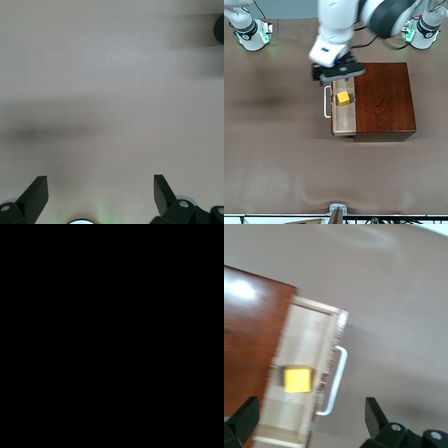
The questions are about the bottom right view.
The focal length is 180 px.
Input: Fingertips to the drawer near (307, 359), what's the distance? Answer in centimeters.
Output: approx 27.4 cm
